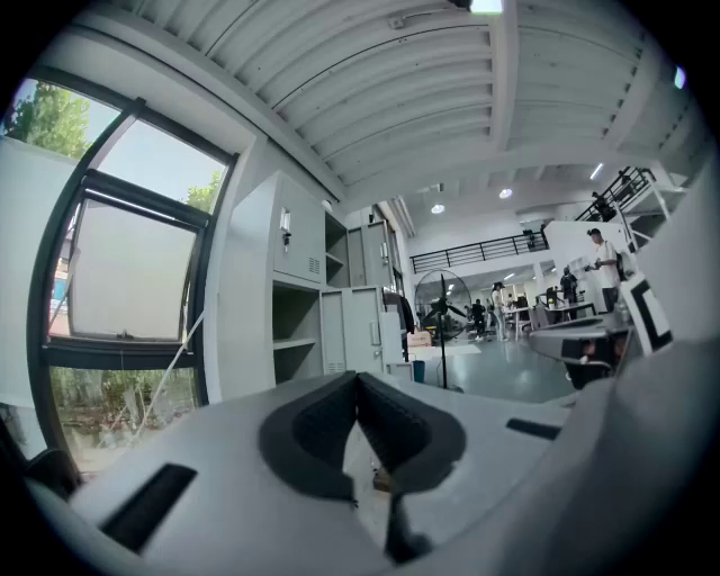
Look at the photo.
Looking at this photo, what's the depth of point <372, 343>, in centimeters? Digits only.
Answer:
66.0
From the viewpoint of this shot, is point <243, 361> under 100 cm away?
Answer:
Yes.
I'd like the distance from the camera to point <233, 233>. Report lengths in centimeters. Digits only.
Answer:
67.3
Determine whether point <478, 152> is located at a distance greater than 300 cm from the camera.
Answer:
No.
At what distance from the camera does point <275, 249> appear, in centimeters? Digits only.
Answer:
53.0
